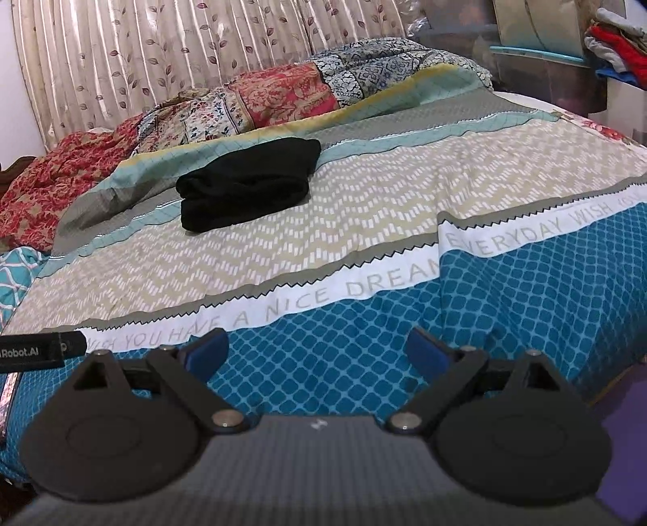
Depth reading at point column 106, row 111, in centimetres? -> 109.7
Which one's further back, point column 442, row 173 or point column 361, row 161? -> point column 361, row 161
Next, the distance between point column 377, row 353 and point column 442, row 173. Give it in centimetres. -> 26.7
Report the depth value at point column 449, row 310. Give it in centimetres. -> 18.5
